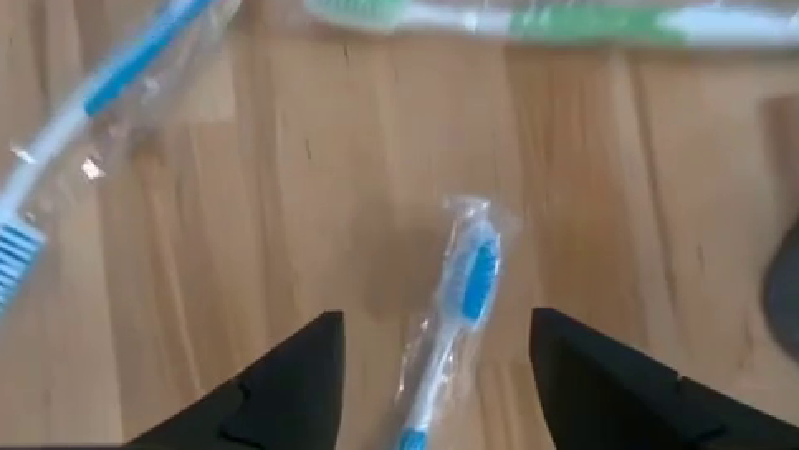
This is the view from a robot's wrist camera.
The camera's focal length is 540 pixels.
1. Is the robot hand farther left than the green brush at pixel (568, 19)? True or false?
True
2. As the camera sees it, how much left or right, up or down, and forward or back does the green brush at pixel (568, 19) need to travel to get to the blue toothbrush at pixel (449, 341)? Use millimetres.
left by 40 / down by 103 / back by 11
